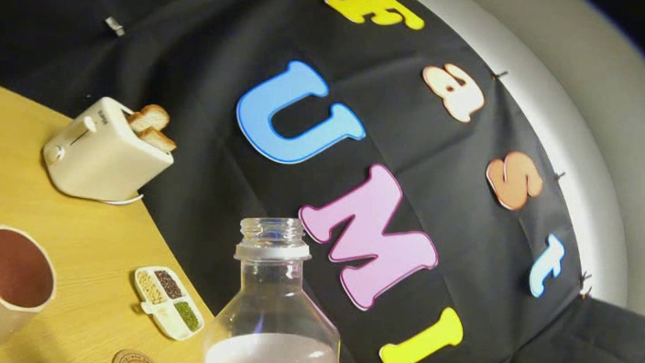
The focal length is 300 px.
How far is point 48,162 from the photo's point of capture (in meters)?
0.36

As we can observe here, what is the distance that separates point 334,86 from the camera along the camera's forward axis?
899mm

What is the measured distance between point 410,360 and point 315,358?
865mm

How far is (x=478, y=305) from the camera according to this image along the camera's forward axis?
2.627 feet

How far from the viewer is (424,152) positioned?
2.916 feet

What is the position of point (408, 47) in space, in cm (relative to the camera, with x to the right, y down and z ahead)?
(33.5, -59.7, 100.4)

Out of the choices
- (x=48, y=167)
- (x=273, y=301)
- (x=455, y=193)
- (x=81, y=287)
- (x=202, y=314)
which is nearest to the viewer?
(x=273, y=301)

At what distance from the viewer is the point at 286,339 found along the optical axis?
9.3cm

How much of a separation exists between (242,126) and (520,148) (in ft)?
3.31

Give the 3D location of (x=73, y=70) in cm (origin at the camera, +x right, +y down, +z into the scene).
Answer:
(-86.6, -56.3, 76.4)

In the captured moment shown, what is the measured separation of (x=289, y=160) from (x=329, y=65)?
40.6 cm

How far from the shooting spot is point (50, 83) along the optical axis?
72.2 centimetres

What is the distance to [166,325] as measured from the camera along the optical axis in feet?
1.19

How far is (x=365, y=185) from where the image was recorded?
828 mm

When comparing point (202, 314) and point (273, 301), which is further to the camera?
point (202, 314)

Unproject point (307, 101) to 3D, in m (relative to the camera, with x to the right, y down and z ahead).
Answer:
(-0.037, -0.276, 0.871)

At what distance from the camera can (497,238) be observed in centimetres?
86.9

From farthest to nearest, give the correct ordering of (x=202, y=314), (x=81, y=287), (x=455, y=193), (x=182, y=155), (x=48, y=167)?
(x=455, y=193)
(x=182, y=155)
(x=202, y=314)
(x=48, y=167)
(x=81, y=287)

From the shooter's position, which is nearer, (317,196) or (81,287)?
(81,287)

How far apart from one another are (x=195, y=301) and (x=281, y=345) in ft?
1.92

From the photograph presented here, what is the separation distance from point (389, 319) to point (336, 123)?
0.65 m

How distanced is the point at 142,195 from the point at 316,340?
729mm

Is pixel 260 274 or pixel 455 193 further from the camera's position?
pixel 455 193
